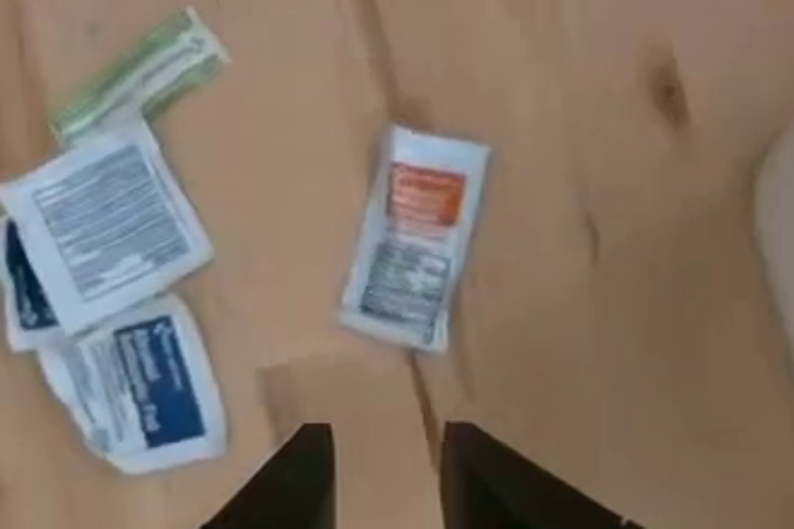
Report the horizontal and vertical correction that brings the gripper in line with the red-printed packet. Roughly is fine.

13 mm to the right and 4 mm up should do it.

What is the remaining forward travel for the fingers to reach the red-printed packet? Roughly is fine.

Estimated 124 mm.

